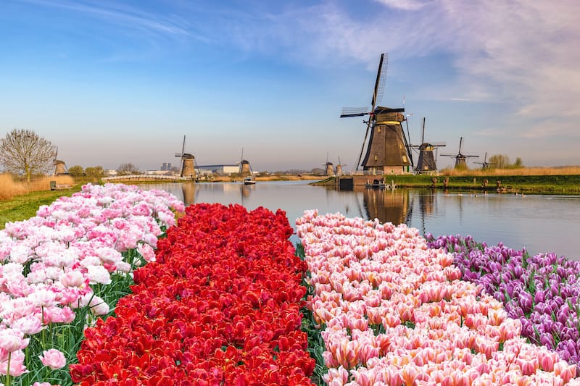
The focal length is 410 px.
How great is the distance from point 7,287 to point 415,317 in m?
3.19

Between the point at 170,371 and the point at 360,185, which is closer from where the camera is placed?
the point at 170,371

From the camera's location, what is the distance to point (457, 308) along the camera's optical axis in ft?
11.1

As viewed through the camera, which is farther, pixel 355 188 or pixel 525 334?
pixel 355 188

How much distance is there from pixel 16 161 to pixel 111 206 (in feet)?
115

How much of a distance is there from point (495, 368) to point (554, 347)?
131 cm

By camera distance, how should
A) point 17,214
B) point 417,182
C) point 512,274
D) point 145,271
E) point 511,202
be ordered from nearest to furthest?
point 145,271 < point 512,274 < point 17,214 < point 511,202 < point 417,182

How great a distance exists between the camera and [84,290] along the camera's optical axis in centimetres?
316

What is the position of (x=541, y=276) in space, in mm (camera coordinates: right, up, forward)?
(2877, -952, 4664)

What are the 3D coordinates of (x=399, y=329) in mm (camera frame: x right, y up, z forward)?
(785, -975, 2920)

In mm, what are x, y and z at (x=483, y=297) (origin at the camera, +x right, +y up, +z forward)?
(1743, -938, 3670)

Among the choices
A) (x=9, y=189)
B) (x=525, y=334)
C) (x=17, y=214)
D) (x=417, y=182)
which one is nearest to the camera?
(x=525, y=334)

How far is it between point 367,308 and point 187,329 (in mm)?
1399

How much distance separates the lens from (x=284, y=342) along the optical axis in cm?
261

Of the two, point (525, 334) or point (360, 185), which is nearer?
point (525, 334)

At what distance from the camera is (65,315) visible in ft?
9.39

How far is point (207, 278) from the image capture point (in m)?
4.37

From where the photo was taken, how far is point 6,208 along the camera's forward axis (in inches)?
653

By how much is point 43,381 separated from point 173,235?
3.63 m

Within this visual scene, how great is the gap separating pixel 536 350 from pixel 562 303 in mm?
1795

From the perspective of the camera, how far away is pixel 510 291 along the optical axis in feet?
14.1

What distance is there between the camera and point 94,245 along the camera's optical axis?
161 inches

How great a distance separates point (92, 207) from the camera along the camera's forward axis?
7.11 m
